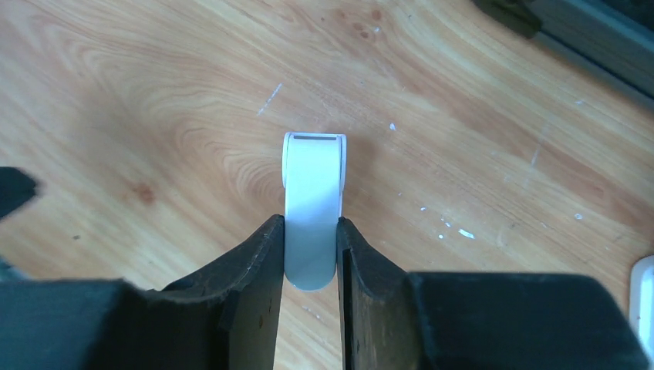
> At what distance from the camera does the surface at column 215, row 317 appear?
I'd say 5.3 cm.
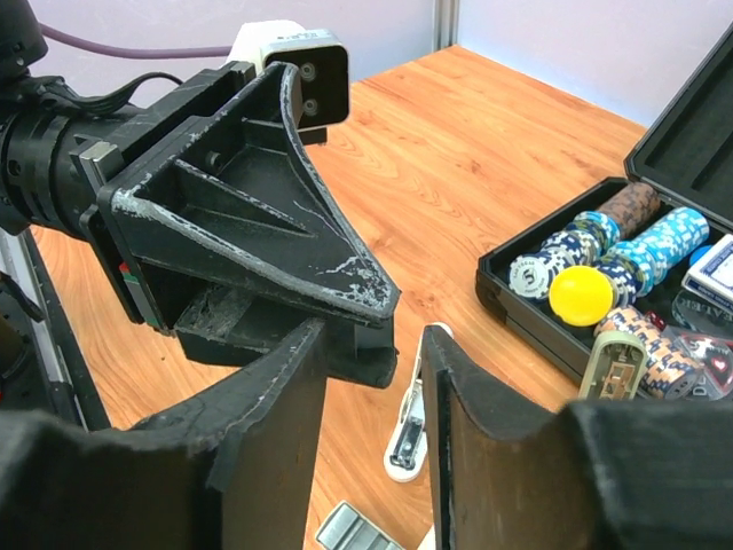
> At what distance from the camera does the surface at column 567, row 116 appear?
I'd say 66.9 cm.
